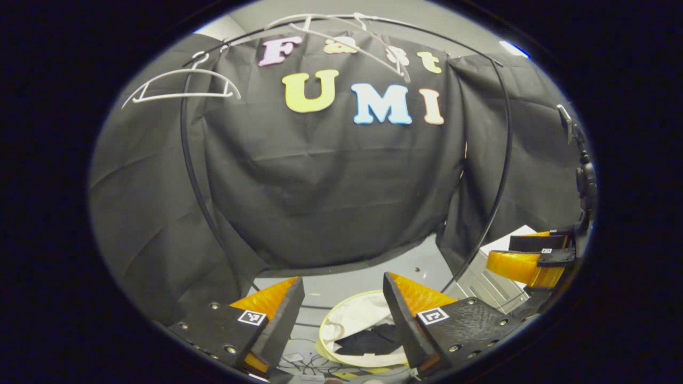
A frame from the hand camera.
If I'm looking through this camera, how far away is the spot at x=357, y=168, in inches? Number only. 35.1
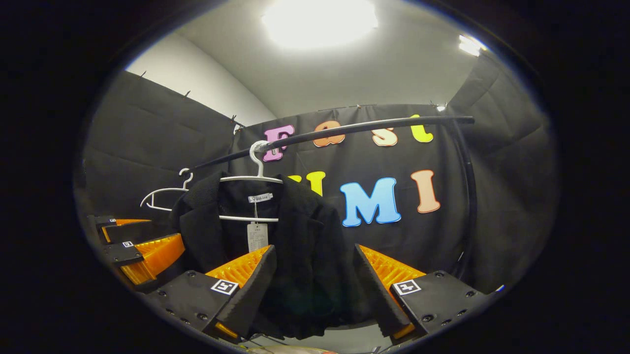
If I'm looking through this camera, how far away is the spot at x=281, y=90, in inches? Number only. 79.3
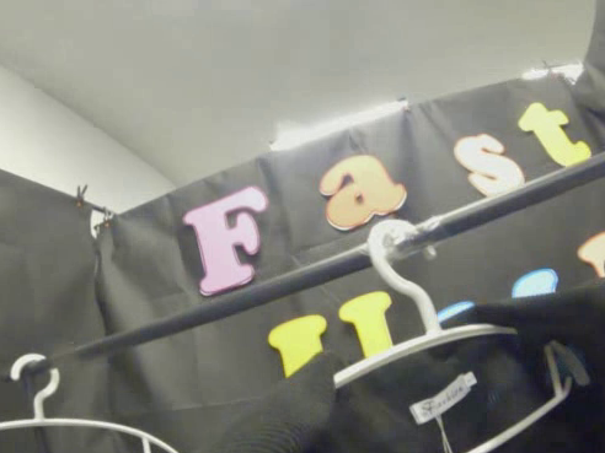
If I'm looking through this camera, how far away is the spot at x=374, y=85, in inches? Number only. 97.0
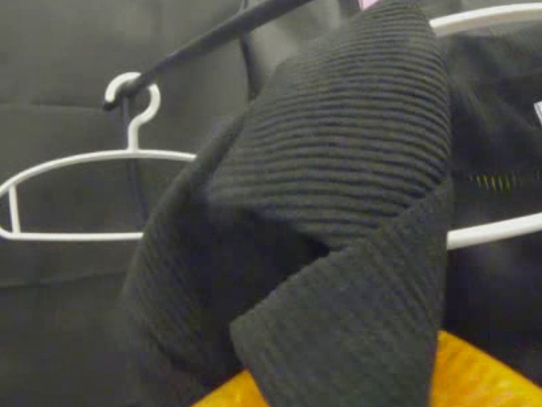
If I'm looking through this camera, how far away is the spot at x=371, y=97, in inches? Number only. 4.0
